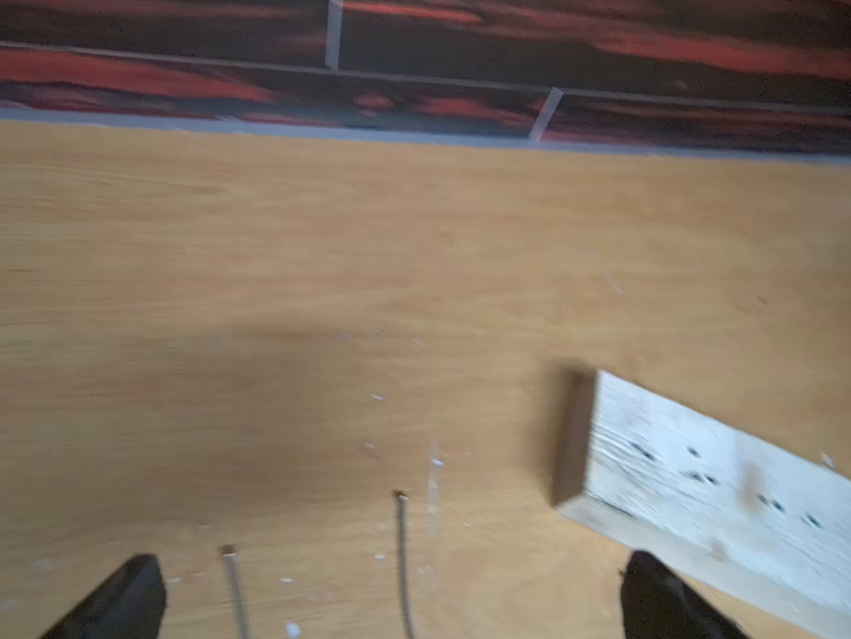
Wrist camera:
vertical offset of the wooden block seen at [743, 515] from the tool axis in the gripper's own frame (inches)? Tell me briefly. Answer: You'd move 4.9 inches down.
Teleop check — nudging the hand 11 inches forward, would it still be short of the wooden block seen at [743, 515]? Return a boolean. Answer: false
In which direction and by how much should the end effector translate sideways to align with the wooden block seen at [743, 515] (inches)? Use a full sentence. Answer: To be in line with the wooden block seen at [743, 515], the fingertips should slide 7.9 inches right.
